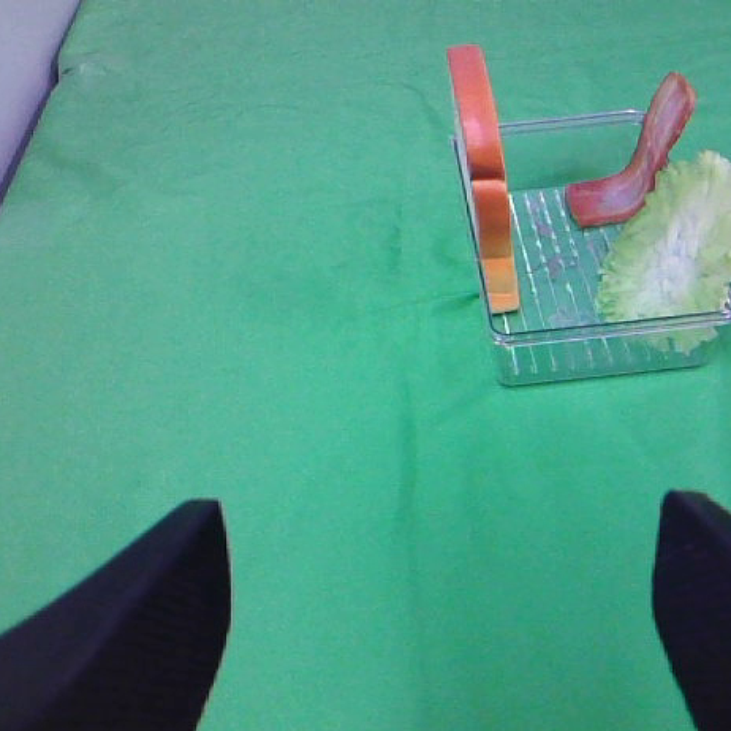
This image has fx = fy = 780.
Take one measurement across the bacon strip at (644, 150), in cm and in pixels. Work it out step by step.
Physical span ≈ 10.7 cm
Edge pixels: (579, 224), (695, 95)
Apparent span = √((695 - 579)² + (224 - 95)²) = 173 px
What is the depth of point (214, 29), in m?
0.726
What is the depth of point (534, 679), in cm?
34.4
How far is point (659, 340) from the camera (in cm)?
43.6
